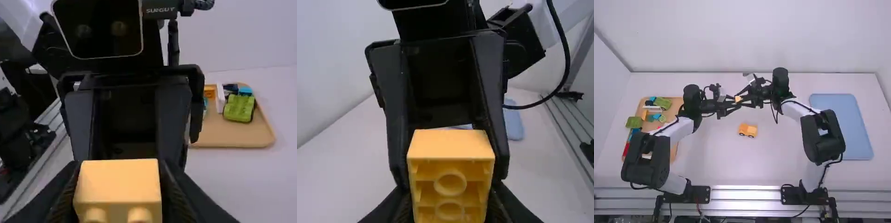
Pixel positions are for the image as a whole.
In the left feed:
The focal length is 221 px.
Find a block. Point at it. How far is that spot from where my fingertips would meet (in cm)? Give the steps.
Where the fingertips would meet: pixel (121, 171), depth: about 9.5 cm
Block: pixel (118, 186), depth: about 7.7 cm
Ahead = object depth - fingertip depth = 7.7 - 9.5 = -1.8 cm
Right of the fingertips: about -0.1 cm
Down from the fingertips: about -0.1 cm
Distance = sqrt(ahead^2 + right^2 + down^2) = sqrt((-1.8)^2 + (-0.1)^2 + (-0.1)^2) = 1.8 cm
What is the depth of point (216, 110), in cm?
55.4
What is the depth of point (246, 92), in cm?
54.7
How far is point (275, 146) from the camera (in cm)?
41.9
